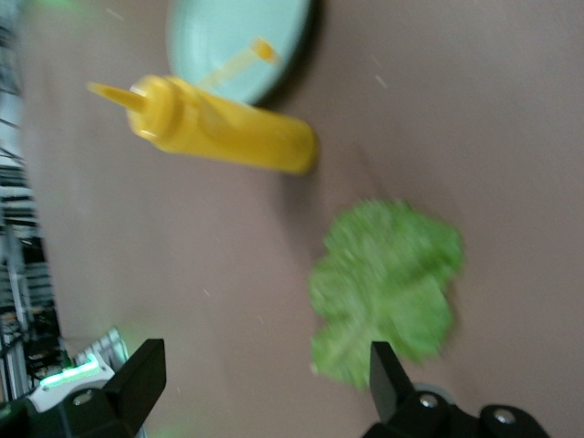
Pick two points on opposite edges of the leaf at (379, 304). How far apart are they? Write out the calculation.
Real size ≈ 14.8 cm
Edges: (364, 386), (398, 202)
Size in the image = √((398 - 364)² + (386 - 202)²) = 187 px
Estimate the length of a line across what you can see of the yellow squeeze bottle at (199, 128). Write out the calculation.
Real size ≈ 4.1 cm
Edges: (191, 153), (212, 95)
Size in the image = √((212 - 191)² + (153 - 95)²) = 62 px
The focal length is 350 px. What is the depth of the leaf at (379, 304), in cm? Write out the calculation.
Distance from the camera = focal length × real size / size in the image = 350 × 14.8 / 187 = 27.7 cm
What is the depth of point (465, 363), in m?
0.24
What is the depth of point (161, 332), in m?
0.48
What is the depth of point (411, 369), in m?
0.26
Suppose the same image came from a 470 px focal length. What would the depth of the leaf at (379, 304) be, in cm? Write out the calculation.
Distance from the camera = focal length × real size / size in the image = 470 × 14.8 / 187 = 37.2 cm
